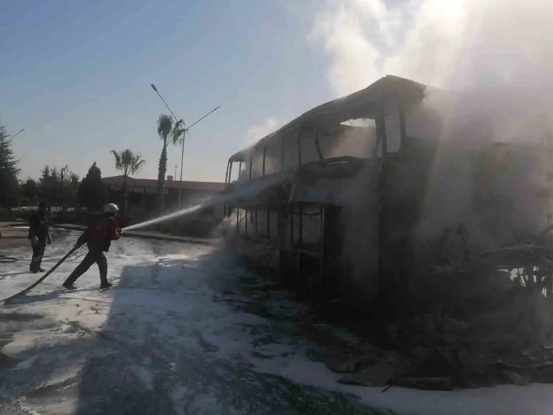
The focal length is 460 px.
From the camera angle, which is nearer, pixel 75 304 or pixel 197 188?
pixel 75 304

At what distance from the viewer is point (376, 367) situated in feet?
16.5

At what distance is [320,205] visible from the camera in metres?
7.71

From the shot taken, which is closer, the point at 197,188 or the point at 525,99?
the point at 525,99

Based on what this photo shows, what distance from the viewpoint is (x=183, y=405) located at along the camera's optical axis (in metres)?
4.15

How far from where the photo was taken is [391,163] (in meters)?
6.46

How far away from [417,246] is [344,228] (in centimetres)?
138

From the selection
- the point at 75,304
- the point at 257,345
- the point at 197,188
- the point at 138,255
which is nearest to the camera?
the point at 257,345

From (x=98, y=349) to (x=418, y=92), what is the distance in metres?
5.60

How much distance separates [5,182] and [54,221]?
60.4 ft

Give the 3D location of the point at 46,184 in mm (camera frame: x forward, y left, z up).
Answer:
(47414, 23732, 2322)

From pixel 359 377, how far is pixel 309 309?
3.32 metres

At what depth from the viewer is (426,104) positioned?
7.32 m

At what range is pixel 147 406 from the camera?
160 inches

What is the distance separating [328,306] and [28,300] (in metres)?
4.93

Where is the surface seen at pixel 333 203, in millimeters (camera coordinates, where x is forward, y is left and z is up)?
(7607, -924, 69)

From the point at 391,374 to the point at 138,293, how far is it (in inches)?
212

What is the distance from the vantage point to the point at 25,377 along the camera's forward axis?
4523 mm

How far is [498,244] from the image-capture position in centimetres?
678

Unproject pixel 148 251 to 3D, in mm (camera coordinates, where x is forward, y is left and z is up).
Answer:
(16341, 4503, -1550)

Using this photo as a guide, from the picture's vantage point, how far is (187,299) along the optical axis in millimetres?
8539

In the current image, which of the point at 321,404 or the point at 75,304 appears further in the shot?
the point at 75,304

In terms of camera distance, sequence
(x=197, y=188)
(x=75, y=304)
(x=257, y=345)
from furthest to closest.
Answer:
(x=197, y=188), (x=75, y=304), (x=257, y=345)
